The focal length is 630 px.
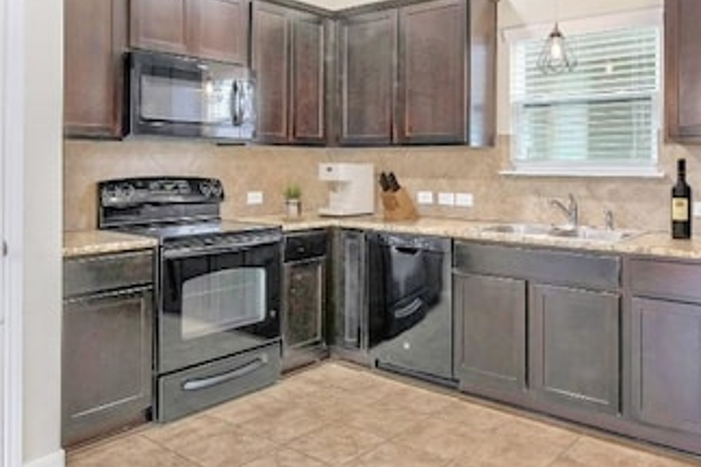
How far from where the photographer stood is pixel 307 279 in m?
4.20

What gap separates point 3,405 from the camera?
2.74 metres

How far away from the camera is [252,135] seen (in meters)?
4.16

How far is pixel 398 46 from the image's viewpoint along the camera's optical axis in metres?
4.25

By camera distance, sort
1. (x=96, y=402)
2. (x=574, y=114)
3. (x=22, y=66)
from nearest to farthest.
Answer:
(x=22, y=66), (x=96, y=402), (x=574, y=114)

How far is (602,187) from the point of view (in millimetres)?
3696

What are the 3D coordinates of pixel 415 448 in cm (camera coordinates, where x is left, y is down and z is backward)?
(-32, 101, -310)

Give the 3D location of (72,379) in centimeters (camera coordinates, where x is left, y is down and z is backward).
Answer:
(125, 65, -305)

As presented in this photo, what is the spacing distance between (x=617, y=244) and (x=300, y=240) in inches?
77.5

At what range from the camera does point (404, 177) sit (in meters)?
4.72

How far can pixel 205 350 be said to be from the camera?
3.58 meters

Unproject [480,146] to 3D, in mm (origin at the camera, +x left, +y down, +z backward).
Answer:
(-881, -590, -4111)

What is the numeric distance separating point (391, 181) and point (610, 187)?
4.98ft

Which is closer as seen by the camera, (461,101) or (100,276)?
(100,276)

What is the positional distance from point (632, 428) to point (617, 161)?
4.93 feet

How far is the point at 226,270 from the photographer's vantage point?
364 centimetres

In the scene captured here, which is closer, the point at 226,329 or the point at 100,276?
the point at 100,276

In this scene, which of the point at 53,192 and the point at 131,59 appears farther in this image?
the point at 131,59

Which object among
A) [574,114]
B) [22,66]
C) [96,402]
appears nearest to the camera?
[22,66]

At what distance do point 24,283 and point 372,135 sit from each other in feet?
8.06

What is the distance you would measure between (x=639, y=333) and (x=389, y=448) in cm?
131

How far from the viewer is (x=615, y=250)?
2978 millimetres

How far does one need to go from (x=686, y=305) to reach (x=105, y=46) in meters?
3.23
